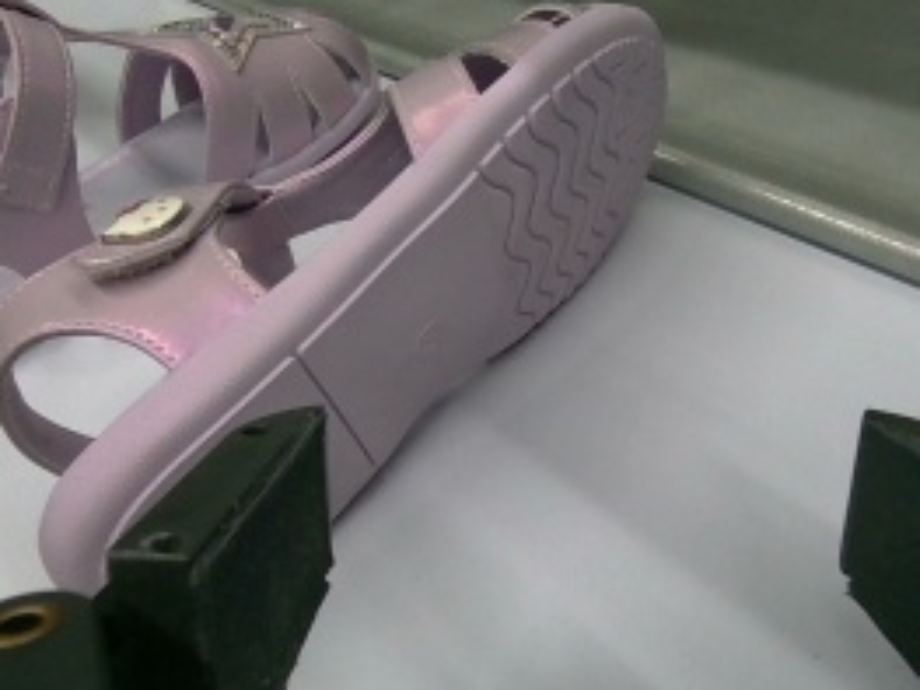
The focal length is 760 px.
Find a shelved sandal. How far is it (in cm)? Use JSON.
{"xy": [484, 180], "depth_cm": 14.7}
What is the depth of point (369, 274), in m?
0.14
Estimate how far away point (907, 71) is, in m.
0.25
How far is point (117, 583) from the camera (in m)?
0.06
